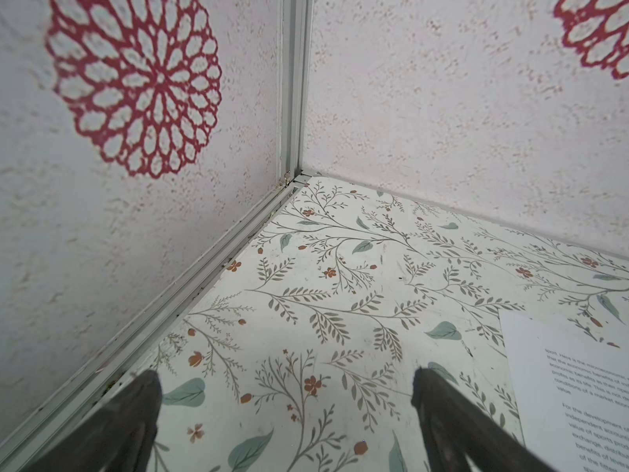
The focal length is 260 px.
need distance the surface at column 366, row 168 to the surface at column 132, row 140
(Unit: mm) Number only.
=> 353
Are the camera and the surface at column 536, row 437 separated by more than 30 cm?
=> nope
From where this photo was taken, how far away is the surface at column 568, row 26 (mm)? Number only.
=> 303
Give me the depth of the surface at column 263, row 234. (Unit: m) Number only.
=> 0.329
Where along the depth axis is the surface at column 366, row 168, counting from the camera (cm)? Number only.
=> 46.9
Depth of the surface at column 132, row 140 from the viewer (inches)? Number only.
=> 8.7
